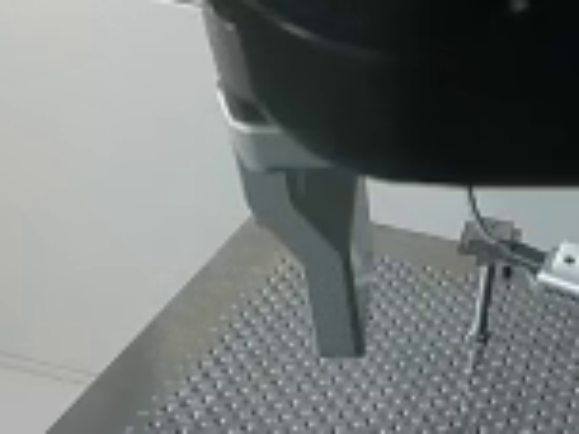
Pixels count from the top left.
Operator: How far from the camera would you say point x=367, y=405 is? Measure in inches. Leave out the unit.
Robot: 34.1
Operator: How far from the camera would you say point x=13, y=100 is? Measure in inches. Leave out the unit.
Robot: 71.5
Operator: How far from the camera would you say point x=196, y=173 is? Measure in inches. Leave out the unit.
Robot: 68.9
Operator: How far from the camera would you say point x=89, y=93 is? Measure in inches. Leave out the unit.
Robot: 69.2
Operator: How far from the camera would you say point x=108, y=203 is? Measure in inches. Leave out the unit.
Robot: 72.3
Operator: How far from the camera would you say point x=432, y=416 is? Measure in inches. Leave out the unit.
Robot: 33.7
